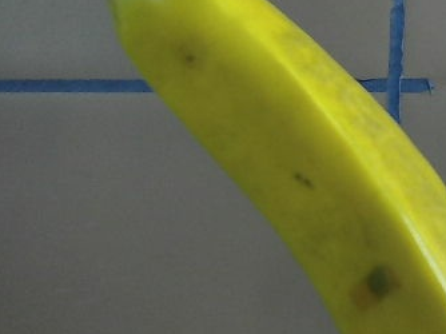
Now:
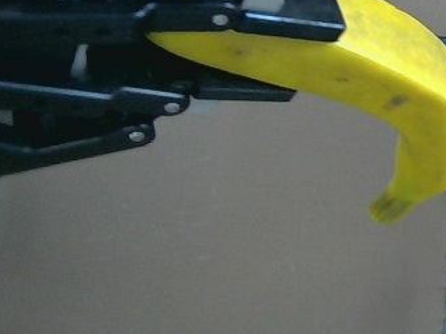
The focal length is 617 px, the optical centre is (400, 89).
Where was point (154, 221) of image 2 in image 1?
[28, 303]
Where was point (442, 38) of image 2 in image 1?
[362, 81]
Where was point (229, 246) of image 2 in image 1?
[118, 331]
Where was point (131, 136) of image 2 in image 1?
moved
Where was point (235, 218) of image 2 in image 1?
[125, 297]
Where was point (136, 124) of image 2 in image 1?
moved
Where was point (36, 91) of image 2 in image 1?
out of view
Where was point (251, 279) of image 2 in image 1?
out of view
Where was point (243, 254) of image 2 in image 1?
out of view
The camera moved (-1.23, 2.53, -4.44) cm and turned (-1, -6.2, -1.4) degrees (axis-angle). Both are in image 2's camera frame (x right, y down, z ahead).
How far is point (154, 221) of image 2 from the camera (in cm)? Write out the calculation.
In image 1: (28, 303)
Lens distortion: small
With the camera's turn undone = (28, 303) rotated by (1, 6.2, 1.4) degrees = (111, 272)
Parallax in y = 272 - 221 = 51 px
Pixels from centre = 272 - 89 = 183 px
Depth = (focal length × move down - pixels from centre × move ahead) / parallax = (617 × 2.53 - 183 × (-4.44)) / 51 = (1561.01 - (-812.52)) / 51 = 2373.53 / 51 = 46.5 cm
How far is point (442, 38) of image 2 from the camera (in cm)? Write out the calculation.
In image 1: (362, 81)
Lens distortion: small
With the camera's turn undone = (362, 81) rotated by (1, 6.2, 1.4) degrees = (429, 70)
Parallax in y = 70 - 38 = 32 px
Pixels from centre = 70 - 89 = -19 px
Depth = (focal length × move down - pixels from centre × move ahead) / parallax = (617 × 2.53 - (-19) × (-4.44)) / 32 = (1561.01 - 84.36) / 32 = 1476.65 / 32 = 46.1 cm
